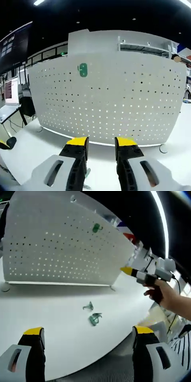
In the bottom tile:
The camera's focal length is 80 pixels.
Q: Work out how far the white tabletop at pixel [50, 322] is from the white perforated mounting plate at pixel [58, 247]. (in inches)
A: The Euclidean distance from the white tabletop at pixel [50, 322] to the white perforated mounting plate at pixel [58, 247] measures 10.9 in.
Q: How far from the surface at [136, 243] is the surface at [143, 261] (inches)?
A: The surface at [143, 261] and the surface at [136, 243] are 45.4 in apart.
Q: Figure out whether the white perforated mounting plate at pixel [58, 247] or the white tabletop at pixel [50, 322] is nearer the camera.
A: Comparing the white tabletop at pixel [50, 322] with the white perforated mounting plate at pixel [58, 247], the nearer to the camera is the white tabletop.
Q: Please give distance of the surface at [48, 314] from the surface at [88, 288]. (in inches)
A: The distance from the surface at [48, 314] to the surface at [88, 288] is 11.4 in.
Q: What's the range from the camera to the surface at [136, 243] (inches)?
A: The picture puts the surface at [136, 243] at a depth of 145.1 in.
